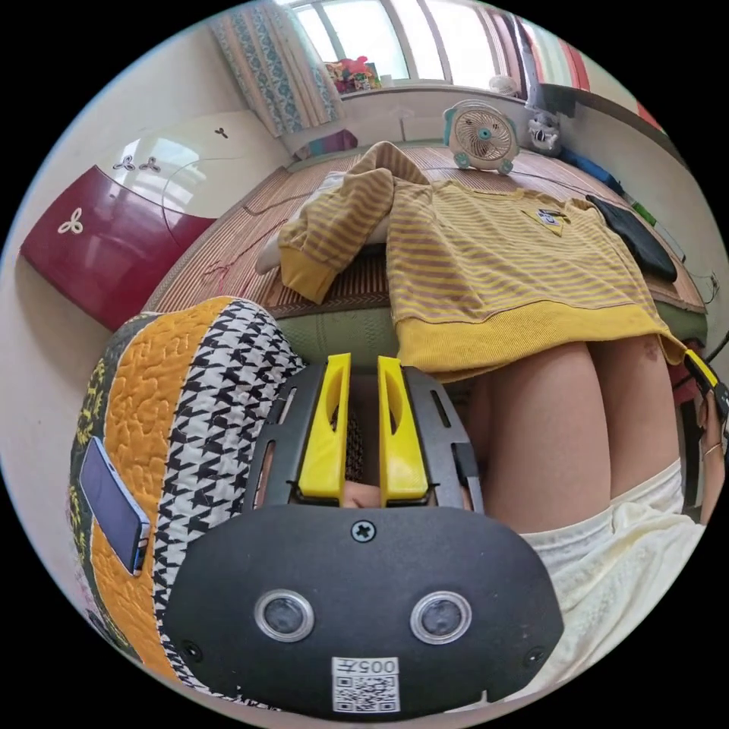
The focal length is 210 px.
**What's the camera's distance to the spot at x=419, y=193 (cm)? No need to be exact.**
36cm

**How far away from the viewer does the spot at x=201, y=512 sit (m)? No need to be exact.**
0.16m

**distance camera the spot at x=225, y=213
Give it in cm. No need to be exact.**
73cm

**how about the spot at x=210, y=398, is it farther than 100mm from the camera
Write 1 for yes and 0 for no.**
1

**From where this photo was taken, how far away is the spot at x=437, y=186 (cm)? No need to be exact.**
59cm

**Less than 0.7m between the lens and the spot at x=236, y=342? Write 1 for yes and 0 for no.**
1

